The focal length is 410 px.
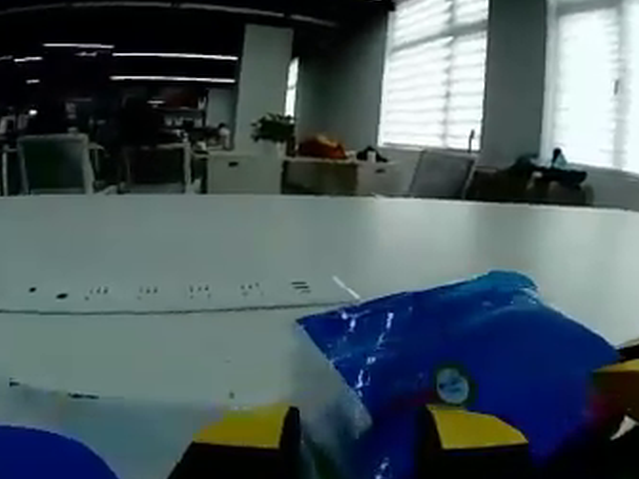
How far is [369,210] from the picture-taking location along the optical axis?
0.772 m

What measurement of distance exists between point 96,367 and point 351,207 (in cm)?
64.7

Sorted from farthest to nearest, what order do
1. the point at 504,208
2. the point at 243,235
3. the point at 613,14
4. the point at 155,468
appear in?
the point at 613,14 → the point at 504,208 → the point at 243,235 → the point at 155,468

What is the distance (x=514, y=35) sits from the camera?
2.575 m

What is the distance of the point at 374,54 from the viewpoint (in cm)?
478.3

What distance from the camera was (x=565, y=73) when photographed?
7.224 ft

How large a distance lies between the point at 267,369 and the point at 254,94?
5.915m

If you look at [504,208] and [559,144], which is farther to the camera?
[559,144]

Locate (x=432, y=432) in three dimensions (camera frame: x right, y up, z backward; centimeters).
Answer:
(2.6, -4.8, -8.9)

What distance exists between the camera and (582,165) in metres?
2.103

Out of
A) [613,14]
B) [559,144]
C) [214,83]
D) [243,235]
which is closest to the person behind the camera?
[243,235]

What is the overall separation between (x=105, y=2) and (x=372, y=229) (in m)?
5.553

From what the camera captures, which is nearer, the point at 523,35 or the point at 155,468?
the point at 155,468

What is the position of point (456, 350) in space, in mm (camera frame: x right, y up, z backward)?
(51, -43, -143)

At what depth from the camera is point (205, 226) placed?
0.558 m

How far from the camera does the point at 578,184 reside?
6.106ft

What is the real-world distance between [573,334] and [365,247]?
0.361 meters

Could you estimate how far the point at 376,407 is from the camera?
132mm

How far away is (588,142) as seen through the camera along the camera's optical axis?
2.084 m

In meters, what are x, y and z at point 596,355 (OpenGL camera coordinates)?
(0.119, -0.053, -0.141)

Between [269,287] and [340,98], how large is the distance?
18.432ft

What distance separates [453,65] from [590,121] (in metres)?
1.700

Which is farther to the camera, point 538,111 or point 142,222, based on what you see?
point 538,111
